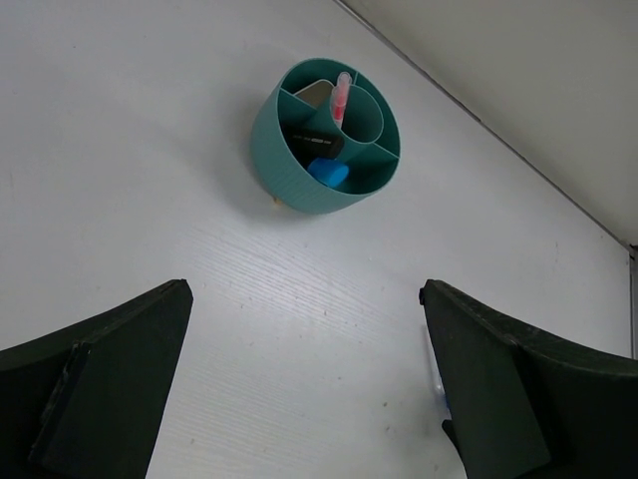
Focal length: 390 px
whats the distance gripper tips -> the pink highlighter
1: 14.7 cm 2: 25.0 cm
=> 2
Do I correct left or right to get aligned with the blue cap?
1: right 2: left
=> 1
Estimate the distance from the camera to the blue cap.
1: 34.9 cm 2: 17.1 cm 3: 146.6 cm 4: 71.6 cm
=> 1
